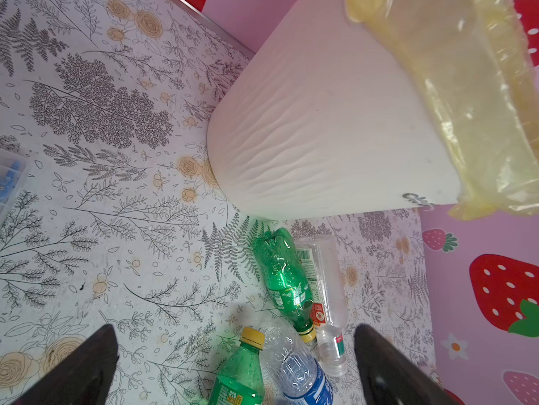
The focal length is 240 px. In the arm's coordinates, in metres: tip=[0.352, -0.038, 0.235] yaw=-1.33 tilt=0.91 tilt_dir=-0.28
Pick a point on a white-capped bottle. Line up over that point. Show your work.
White-capped bottle: pixel (316, 249)
Going straight down, the gripper lands at: (127, 299)
Offset right in the picture: about 0.258 m
Offset up in the picture: about 0.057 m
Picture right, in the arm's axes = (cos(yaw), sin(yaw)) = (cos(-1.33), sin(-1.33)) = (0.238, -0.971)
Picture up, in the arm's axes = (-sin(yaw), cos(yaw)) = (0.971, 0.238)
Move = offset right * picture right + offset up * picture up = 0.258 * (0.238, -0.971) + 0.057 * (0.971, 0.238) = (0.117, -0.237) m
Target = tip + move = (0.352, -0.038) + (0.117, -0.237) = (0.469, -0.275) m
Distance to move = sqrt(0.117^2 + (-0.237)^2) = 0.264 m
Lined up to begin with (within 0.02 m)? 0.264 >= 0.02, so no
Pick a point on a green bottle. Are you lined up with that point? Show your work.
Green bottle: pixel (273, 247)
Going straight down, the gripper lands at: (127, 299)
Offset right in the picture: about 0.181 m
Offset up in the picture: about 0.058 m
Picture right, in the arm's axes = (cos(yaw), sin(yaw)) = (cos(-1.33), sin(-1.33)) = (0.238, -0.971)
Picture up, in the arm's axes = (-sin(yaw), cos(yaw)) = (0.971, 0.238)
Move = offset right * picture right + offset up * picture up = 0.181 * (0.238, -0.971) + 0.058 * (0.971, 0.238) = (0.099, -0.162) m
Target = tip + move = (0.352, -0.038) + (0.099, -0.162) = (0.451, -0.200) m
Distance to move = sqrt(0.099^2 + (-0.162)^2) = 0.190 m
Lined up (within 0.02 m)? 0.190 >= 0.02, so no
